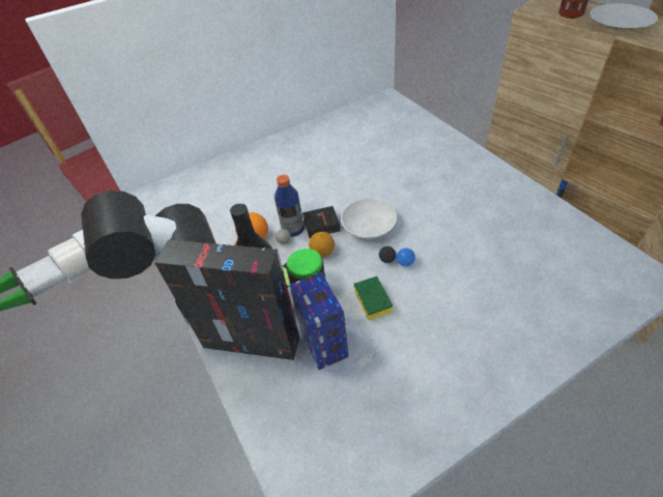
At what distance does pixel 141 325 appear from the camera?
1.987 metres

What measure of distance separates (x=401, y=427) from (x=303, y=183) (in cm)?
71.4

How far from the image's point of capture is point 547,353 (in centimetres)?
86.7

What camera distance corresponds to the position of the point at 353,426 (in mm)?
804

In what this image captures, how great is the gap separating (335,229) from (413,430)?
0.510 metres

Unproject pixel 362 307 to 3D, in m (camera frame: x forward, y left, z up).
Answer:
(0.969, -0.065, -0.125)

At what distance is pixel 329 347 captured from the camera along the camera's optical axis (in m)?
0.839

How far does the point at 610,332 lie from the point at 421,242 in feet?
1.398

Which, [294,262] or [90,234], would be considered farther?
[294,262]

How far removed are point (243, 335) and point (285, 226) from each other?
33.3cm

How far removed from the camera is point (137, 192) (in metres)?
1.302

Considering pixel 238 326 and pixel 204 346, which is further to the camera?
pixel 204 346

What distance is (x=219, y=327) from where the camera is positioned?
0.857 metres

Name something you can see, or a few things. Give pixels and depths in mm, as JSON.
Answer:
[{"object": "box", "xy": [232, 296], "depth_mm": 766}, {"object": "bowl", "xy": [369, 217], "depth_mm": 1149}, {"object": "bottle", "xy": [288, 206], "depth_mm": 1055}]

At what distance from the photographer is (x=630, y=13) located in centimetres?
160.0

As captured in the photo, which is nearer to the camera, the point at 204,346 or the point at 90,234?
the point at 90,234

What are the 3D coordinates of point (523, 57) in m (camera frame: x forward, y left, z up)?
(1.776, -0.755, 0.751)

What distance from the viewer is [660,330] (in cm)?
177.2
